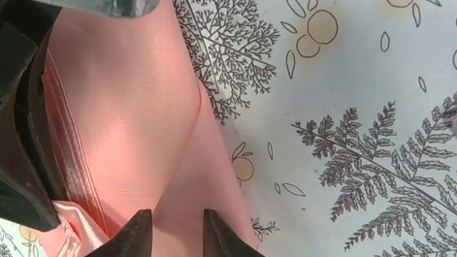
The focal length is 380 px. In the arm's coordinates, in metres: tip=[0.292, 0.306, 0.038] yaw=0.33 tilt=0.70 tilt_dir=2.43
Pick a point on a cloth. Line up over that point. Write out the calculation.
Cloth: pixel (139, 145)
Spot straight below the gripper: (190, 206)
Offset right in the image ≈ -0.025 m
Offset up in the image ≈ 0.025 m
Image right, in the arm's axes = (cos(yaw), sin(yaw)) = (cos(0.33), sin(0.33)) = (0.946, 0.324)
Image up, in the arm's axes = (-sin(yaw), cos(yaw)) = (-0.324, 0.946)
Move = offset right × image right + offset up × image up = -0.025 × (0.946, 0.324) + 0.025 × (-0.324, 0.946) = (-0.032, 0.016) m
Target = tip + move = (0.292, 0.306) + (-0.032, 0.016) = (0.260, 0.322) m
Distance to move = √((-0.032)² + 0.016²) = 0.036 m
Lined up already (within 0.02 m)? 0.036 ≥ 0.02, so no
